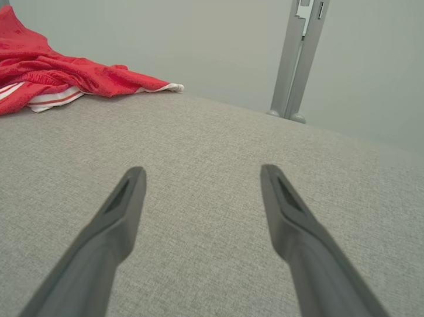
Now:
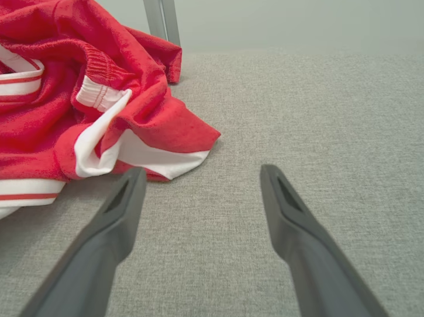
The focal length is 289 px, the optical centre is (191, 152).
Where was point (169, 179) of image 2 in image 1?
hidden
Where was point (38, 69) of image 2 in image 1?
moved
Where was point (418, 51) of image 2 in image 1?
out of view
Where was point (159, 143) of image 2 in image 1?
hidden
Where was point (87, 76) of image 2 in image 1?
moved
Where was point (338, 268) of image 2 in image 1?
on the gripper
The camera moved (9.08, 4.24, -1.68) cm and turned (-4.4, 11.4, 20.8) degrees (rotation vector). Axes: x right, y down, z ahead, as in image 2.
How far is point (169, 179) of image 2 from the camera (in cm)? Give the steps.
Same point in image 1: hidden, so can't triangulate
Depth by eye ≈ 21.9 cm
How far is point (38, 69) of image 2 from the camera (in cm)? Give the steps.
Same point in image 1: it moved, so can't triangulate
Depth by eye ≈ 22.8 cm
